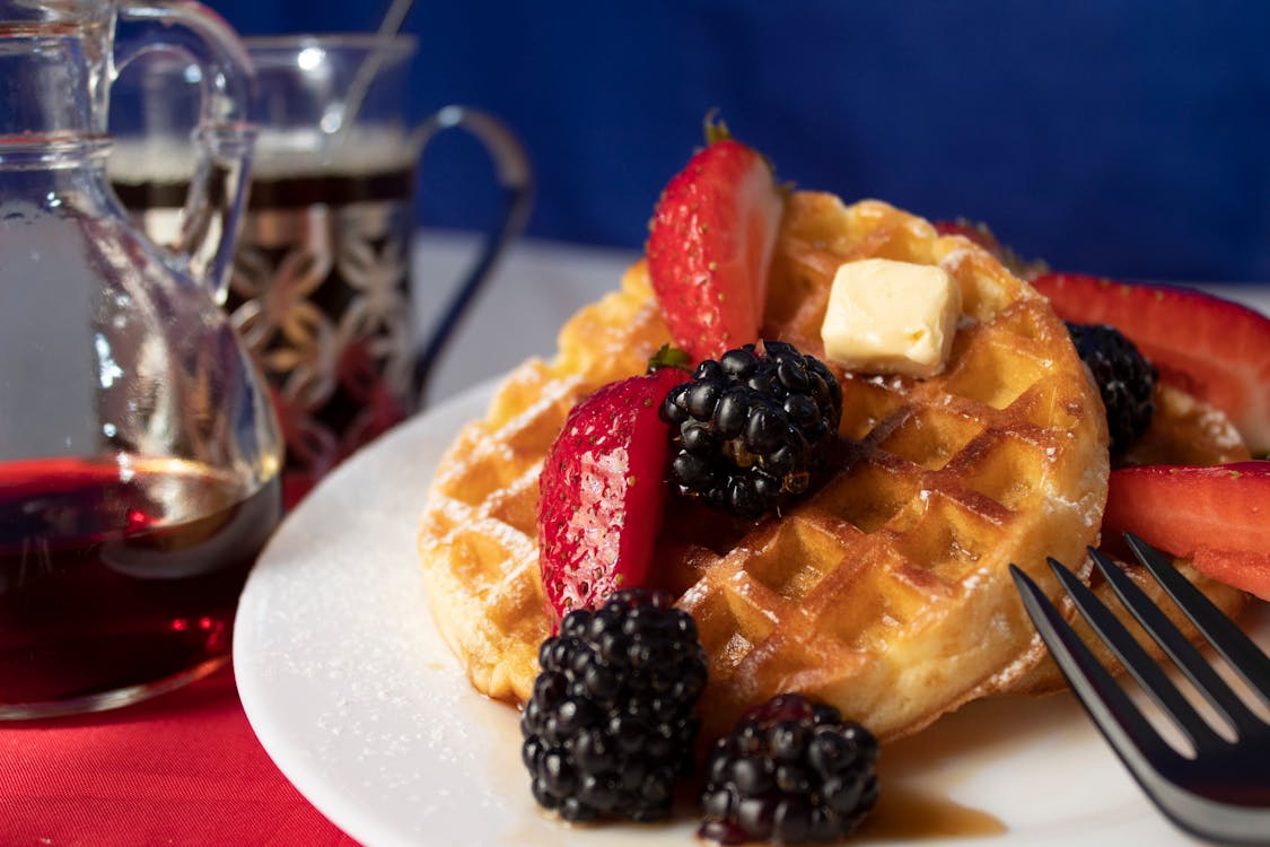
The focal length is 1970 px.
The distance between the camera and the glass mug located at x=324, y=228 comes out to 42.8 centimeters.
The distance between the camera and the spot at x=318, y=137 comes out to 42.1 centimeters.
The distance between the camera and the mug handle located at x=496, y=235 comes out to 49.4 centimeters.
The distance between the camera and the golden waffle located at x=841, y=549 comes out to 27.0 centimeters.
The distance between the camera and the black blackberry located at x=615, y=710 comes out to 23.8 centimeters.
The distance between the camera and the butter pat located at x=891, y=317 comes out to 28.4 centimeters.
From where the picture was taken, the red strawberry slice located at x=605, y=492 is about 26.5 centimeters away.
